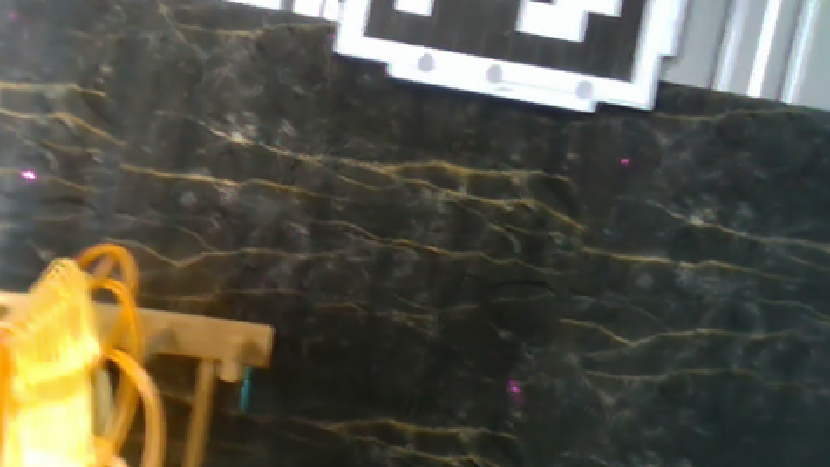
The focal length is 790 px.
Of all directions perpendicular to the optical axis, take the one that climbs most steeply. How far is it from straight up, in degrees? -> 83°
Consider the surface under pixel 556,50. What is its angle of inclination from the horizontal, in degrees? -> 1°
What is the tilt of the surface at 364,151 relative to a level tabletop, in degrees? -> 0°
